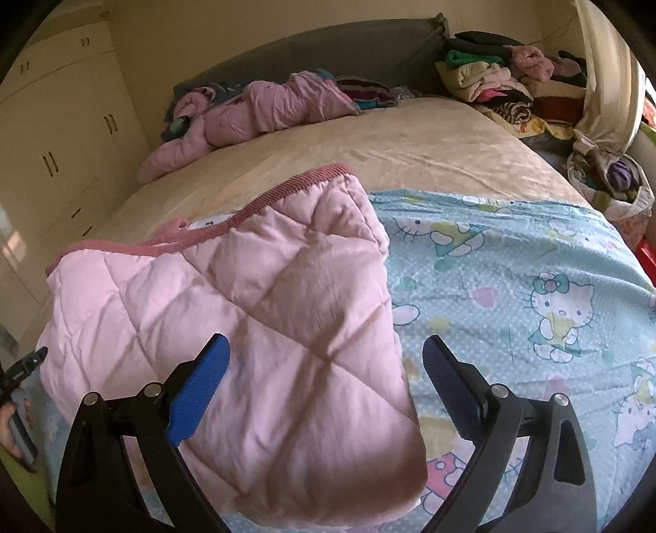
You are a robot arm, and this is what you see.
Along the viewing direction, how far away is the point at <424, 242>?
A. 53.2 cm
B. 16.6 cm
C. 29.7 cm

C

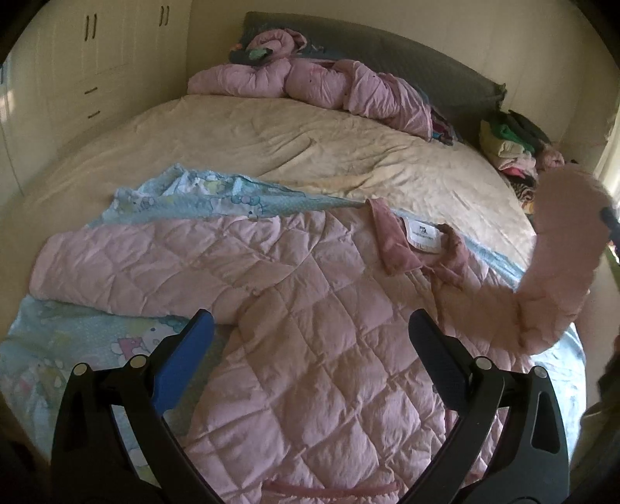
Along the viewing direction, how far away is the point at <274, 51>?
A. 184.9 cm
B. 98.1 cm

B

